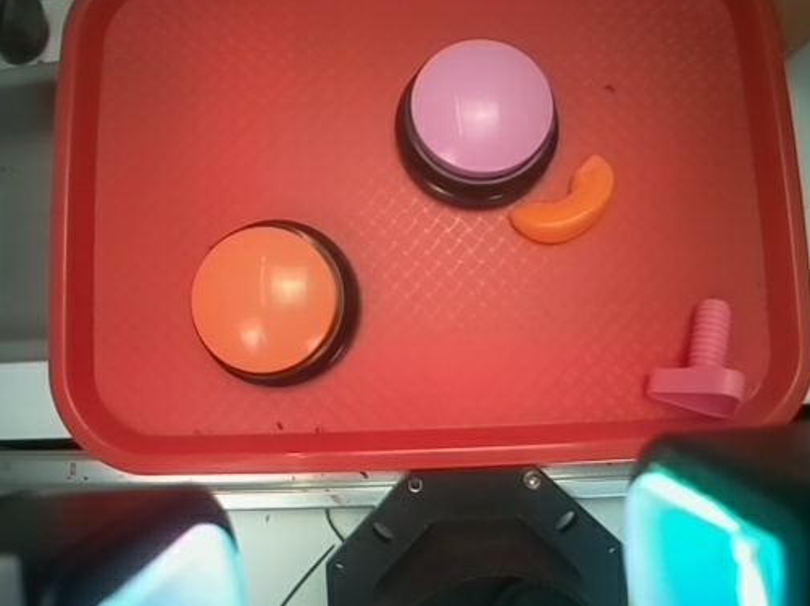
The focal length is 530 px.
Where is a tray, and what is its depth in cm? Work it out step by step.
Location: (141, 79)
Edges: (52, 203), (801, 203)
Span in pixels = 801 - 52 = 749 px
Physical span ≈ 40.4 cm
Distance = focal length × physical span / span in pixels = 530 × 40.4 / 749 = 28.6 cm
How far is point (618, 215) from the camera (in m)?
0.291
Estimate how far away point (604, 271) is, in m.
0.288
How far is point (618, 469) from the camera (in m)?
0.279
